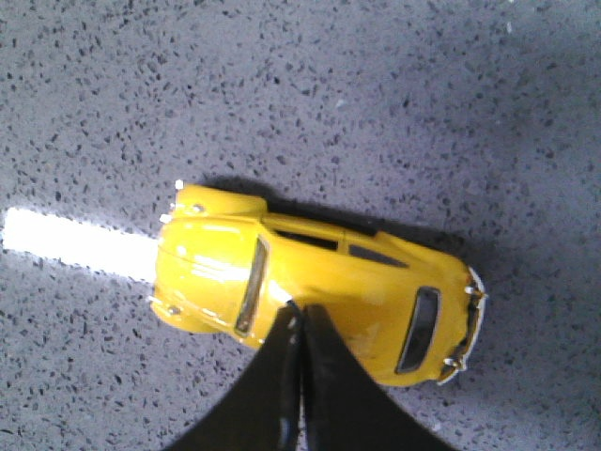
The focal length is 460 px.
From the look of it, the point at (13, 33) is 166 millimetres from the camera.
Relative to the camera, the point at (17, 398) sits at a depth of 173 millimetres.
The point at (13, 33) and the point at (53, 156) sit about 46 millimetres from each other.
The estimated depth of the point at (533, 59) from the camera is 158 millimetres.
Relative to the camera, the point at (380, 118) sits at a depth of 161 millimetres.
From the viewpoint of this photo, the point at (1, 273) is 171 millimetres away.
The point at (53, 156) is at a depth of 168 millimetres.
